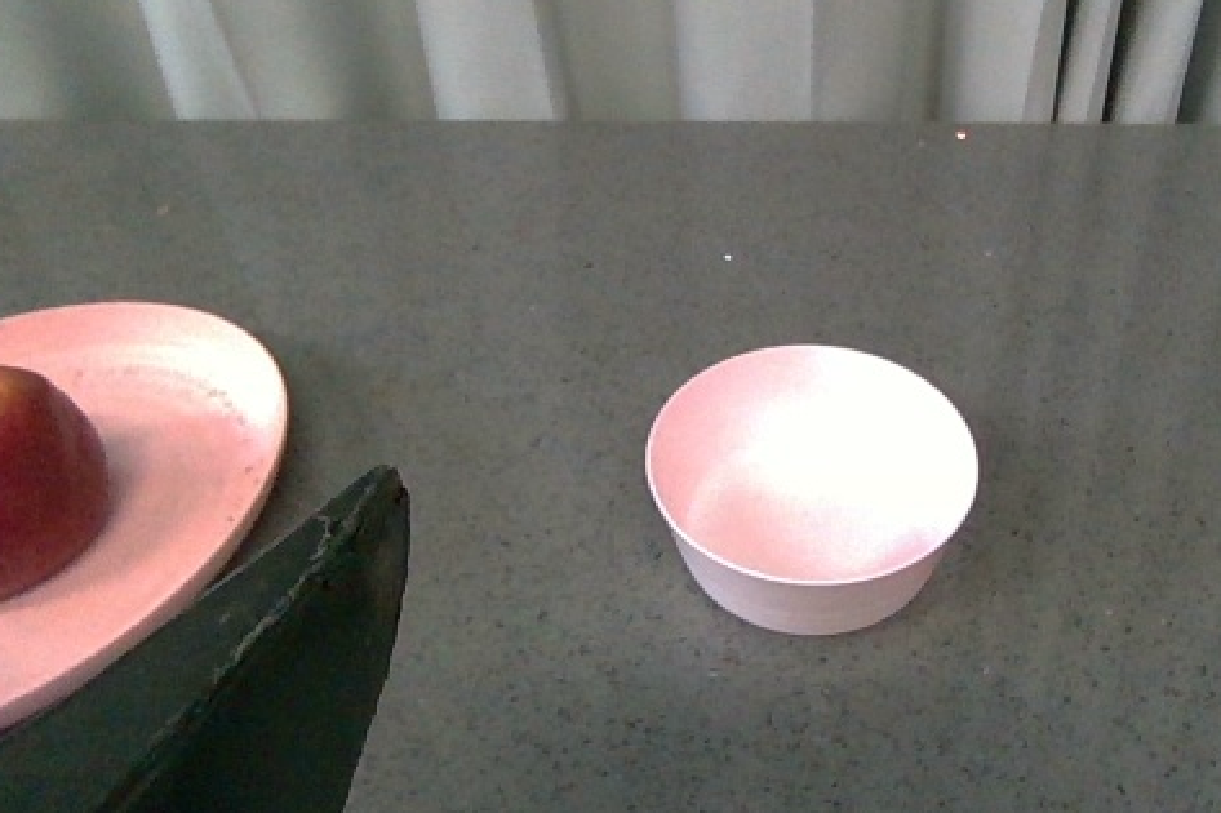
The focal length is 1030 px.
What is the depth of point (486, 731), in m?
0.33
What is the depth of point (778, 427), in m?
0.43
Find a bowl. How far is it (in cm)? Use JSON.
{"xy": [809, 471], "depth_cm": 42.7}
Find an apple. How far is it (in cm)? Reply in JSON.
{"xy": [16, 491], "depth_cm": 35.5}
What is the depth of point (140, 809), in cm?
6.2
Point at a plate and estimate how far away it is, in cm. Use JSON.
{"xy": [184, 396], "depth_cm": 46.2}
